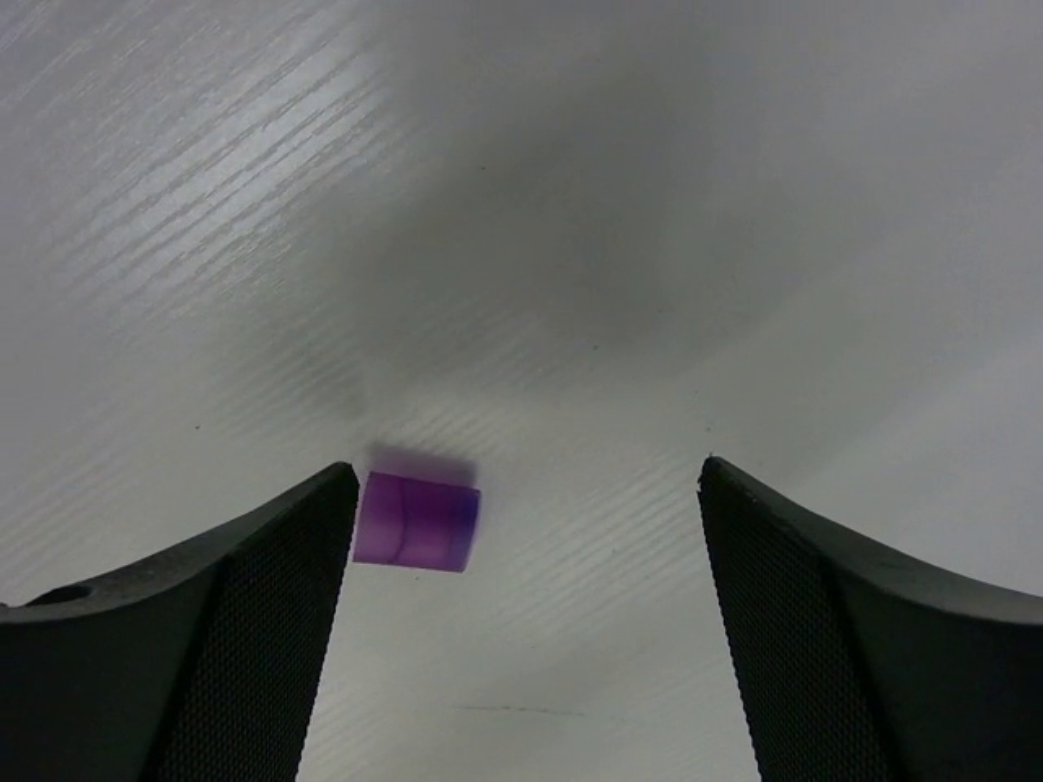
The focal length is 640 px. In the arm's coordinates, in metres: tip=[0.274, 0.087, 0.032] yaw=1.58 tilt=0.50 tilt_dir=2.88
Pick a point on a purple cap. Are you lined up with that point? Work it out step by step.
Purple cap: pixel (414, 522)
Going straight down, the gripper lands at: (509, 422)
Gap right in the image ~ -0.027 m
Gap up in the image ~ -0.022 m
Image right, in the arm's axes = (cos(yaw), sin(yaw)) = (cos(1.58), sin(1.58)) = (-0.009, 1.000)
Image up, in the arm's axes = (-sin(yaw), cos(yaw)) = (-1.000, -0.009)
Move = gap right * image right + gap up * image up = -0.027 * (-0.009, 1.000) + (-0.022) * (-1.000, -0.009) = (0.022, -0.027) m
Goal = tip + move = (0.274, 0.087) + (0.022, -0.027) = (0.296, 0.060) m
Length of the move = sqrt(0.022**2 + (-0.027)**2) = 0.035 m
Lined up (within 0.02 m)? 0.035 >= 0.02, so no
